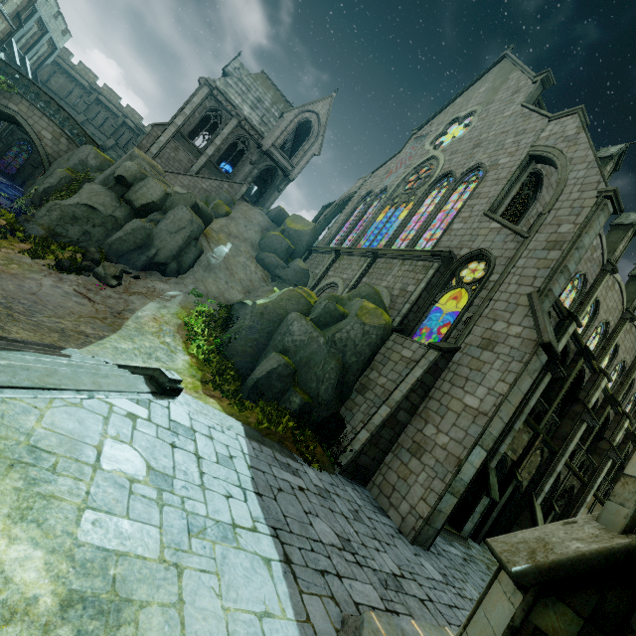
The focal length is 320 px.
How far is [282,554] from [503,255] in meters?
13.8

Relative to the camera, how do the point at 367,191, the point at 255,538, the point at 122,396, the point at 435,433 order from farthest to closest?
the point at 367,191 > the point at 435,433 > the point at 122,396 > the point at 255,538

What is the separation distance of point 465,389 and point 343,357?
4.61m

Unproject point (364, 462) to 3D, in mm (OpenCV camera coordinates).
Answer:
(1674, 5240, 11523)

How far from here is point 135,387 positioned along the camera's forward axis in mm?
6773

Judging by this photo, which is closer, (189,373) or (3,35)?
(189,373)

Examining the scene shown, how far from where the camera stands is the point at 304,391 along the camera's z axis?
1233 centimetres

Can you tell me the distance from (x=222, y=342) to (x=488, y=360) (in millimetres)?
10707

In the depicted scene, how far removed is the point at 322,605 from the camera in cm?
460

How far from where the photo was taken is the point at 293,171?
109 feet

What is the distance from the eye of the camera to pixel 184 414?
7.26m

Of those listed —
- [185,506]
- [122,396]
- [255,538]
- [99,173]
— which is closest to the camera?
[185,506]

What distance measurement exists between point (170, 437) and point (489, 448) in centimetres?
960

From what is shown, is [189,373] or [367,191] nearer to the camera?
[189,373]

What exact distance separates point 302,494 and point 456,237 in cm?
1455

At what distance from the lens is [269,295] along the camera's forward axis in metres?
16.7

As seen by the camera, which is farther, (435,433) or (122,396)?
(435,433)

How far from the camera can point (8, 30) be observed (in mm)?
23781

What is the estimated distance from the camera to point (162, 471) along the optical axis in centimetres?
495

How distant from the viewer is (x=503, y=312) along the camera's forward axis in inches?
473

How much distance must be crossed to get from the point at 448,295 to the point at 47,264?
60.4 feet

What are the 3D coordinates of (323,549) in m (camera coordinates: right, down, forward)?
(0.10, 4.37, 6.02)

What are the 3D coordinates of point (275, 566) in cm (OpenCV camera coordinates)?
(-62, 367, 469)
